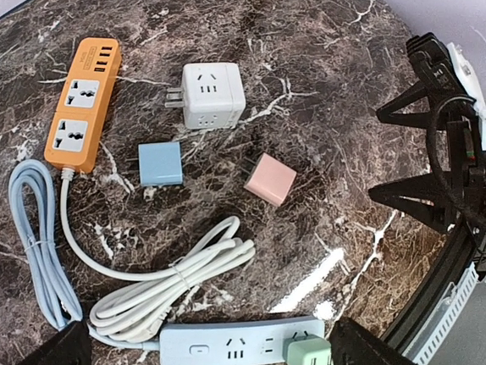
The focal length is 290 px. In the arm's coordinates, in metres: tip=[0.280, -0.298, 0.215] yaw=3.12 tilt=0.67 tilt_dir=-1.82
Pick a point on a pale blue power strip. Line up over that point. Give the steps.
Pale blue power strip: pixel (232, 351)
Where the gripper would land: (181, 287)
Gap right in the image ~ 0.048 m
Gap up in the image ~ -0.068 m
Image right, in the arm's axes = (cos(yaw), sin(yaw)) = (cos(3.12), sin(3.12)) = (-1.000, 0.022)
Image up, in the arm's axes = (-sin(yaw), cos(yaw)) = (-0.022, -1.000)
Move = gap right * image right + gap up * image up = 0.048 * (-1.000, 0.022) + (-0.068) * (-0.022, -1.000) = (-0.047, 0.069) m
New position = tip + move = (0.280, -0.298) + (-0.047, 0.069) = (0.233, -0.229) m
Distance to move = sqrt((-0.047)**2 + 0.069**2) = 0.083 m
Lined up already (within 0.02 m)? 0.083 >= 0.02, so no
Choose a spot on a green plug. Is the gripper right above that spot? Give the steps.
Green plug: pixel (310, 356)
Where the gripper would land: (181, 287)
Gap right in the image ~ 0.109 m
Gap up in the image ~ -0.069 m
Image right, in the arm's axes = (cos(yaw), sin(yaw)) = (cos(3.12), sin(3.12)) = (-1.000, 0.022)
Image up, in the arm's axes = (-sin(yaw), cos(yaw)) = (-0.022, -1.000)
Move = gap right * image right + gap up * image up = 0.109 * (-1.000, 0.022) + (-0.069) * (-0.022, -1.000) = (-0.107, 0.071) m
New position = tip + move = (0.280, -0.298) + (-0.107, 0.071) = (0.173, -0.227) m
Distance to move = sqrt((-0.107)**2 + 0.071**2) = 0.128 m
Lined up (within 0.02 m)? 0.128 >= 0.02, so no
